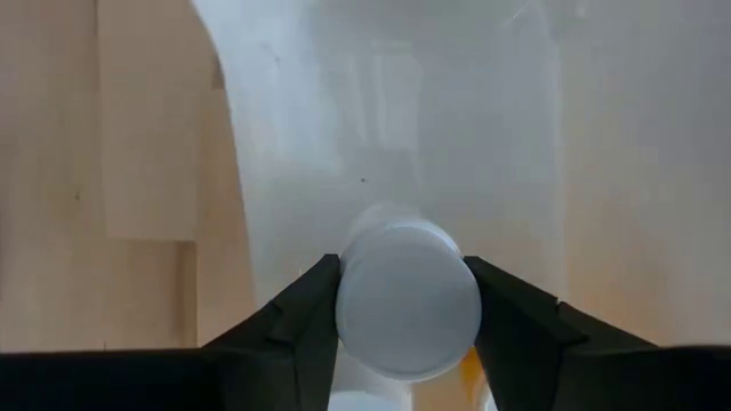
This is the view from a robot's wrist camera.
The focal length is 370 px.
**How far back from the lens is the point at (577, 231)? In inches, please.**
6.8 in.

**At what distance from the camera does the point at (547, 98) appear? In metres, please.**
0.167 m.

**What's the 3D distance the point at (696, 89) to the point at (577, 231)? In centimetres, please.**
8.4 cm.

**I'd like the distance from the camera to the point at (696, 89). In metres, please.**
0.169 m.

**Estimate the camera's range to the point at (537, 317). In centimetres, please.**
6.7 cm.

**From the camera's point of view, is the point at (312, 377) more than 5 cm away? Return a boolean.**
True

